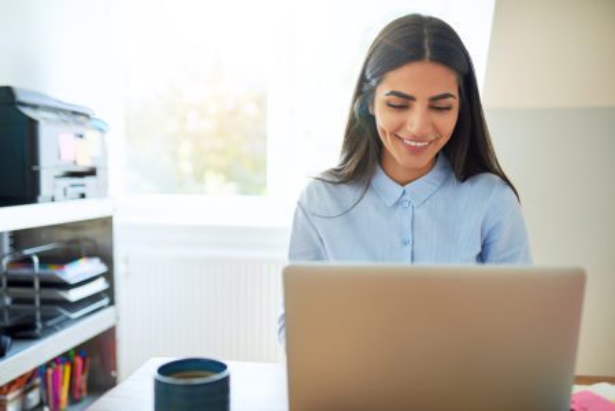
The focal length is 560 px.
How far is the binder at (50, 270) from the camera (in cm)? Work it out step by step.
Endpoints: (7, 276), (107, 268)
Real span ≈ 30.5 cm
Span in the image = sqrt((107 - 7)^2 + (276 - 268)^2) = 100 px
Distance = focal length * real span / span in the image = 560 * 30.5 / 100 = 170.8 cm
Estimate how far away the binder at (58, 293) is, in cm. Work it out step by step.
Endpoints: (10, 297), (109, 285)
Real span ≈ 30.3 cm
Span in the image = sqrt((109 - 10)^2 + (297 - 285)^2) = 100 px
Distance = focal length * real span / span in the image = 560 * 30.3 / 100 = 169.7 cm
